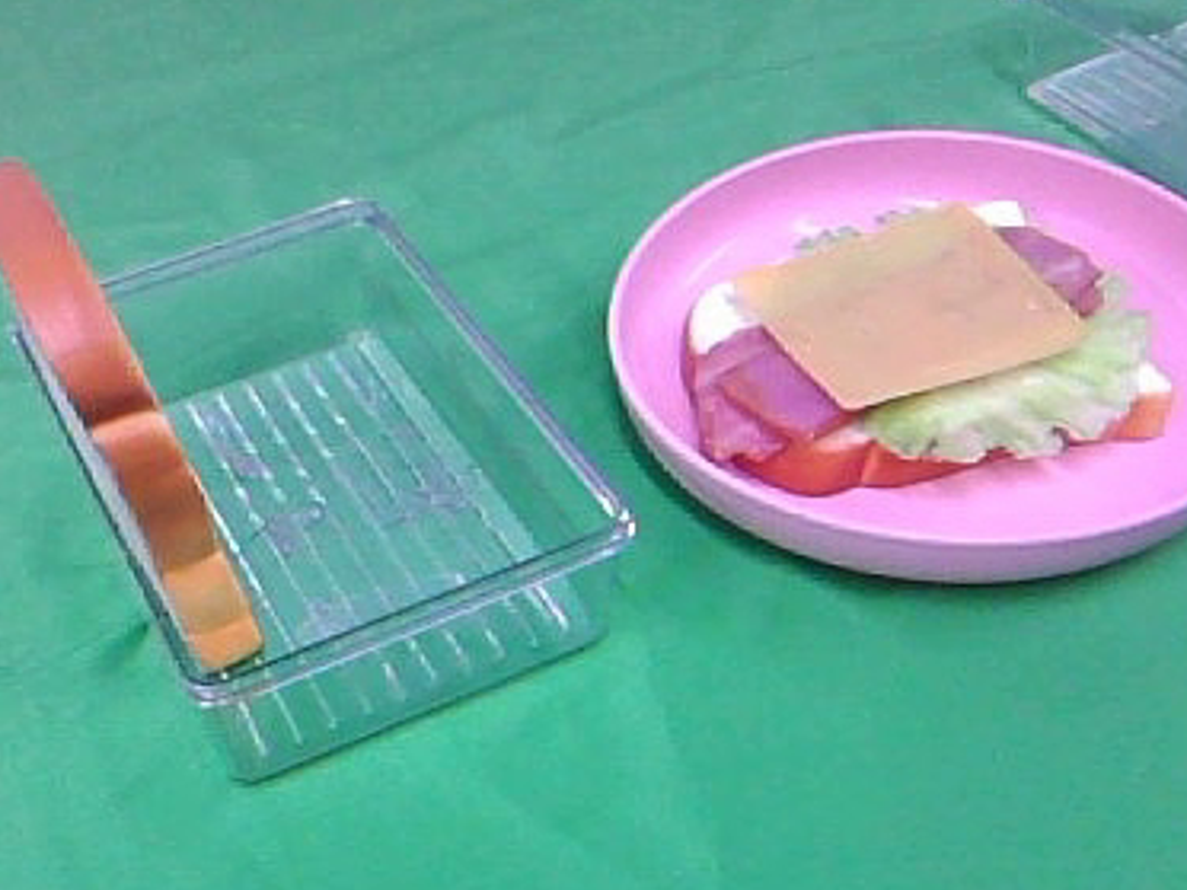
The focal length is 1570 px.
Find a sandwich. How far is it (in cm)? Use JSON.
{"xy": [939, 342], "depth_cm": 49.0}
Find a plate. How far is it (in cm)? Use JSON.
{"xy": [997, 521], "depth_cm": 48.3}
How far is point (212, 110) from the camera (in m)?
0.685
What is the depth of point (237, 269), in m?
0.545
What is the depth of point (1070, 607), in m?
0.464
